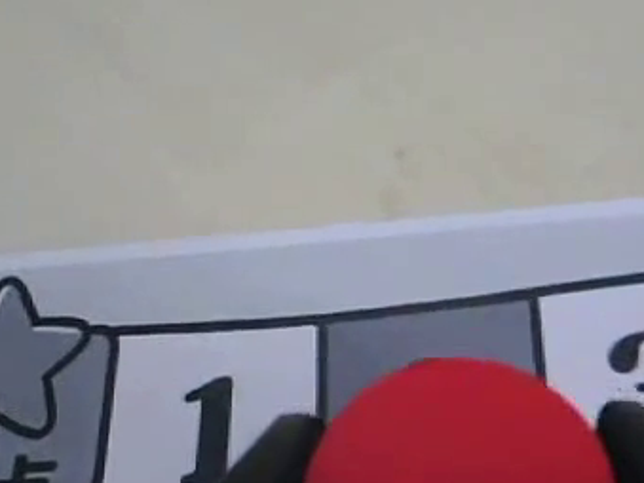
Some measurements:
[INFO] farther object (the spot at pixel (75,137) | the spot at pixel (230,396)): the spot at pixel (75,137)
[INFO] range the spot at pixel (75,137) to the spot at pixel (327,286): 0.08 m
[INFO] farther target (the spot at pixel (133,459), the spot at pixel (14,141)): the spot at pixel (14,141)
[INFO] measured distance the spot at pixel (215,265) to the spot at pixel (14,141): 0.07 m
